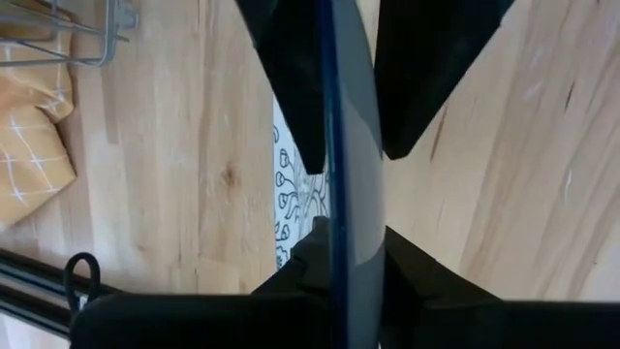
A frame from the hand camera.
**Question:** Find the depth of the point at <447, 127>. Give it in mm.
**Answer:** Its depth is about 203 mm.

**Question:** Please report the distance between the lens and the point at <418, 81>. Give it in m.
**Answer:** 0.069 m.

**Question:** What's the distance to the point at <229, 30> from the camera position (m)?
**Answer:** The point at <229, 30> sits about 0.225 m away.

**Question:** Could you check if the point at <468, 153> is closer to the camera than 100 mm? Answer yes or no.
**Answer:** no

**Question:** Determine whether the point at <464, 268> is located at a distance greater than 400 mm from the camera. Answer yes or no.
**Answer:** no

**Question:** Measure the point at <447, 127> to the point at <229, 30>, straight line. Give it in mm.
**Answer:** I'd say 166 mm.

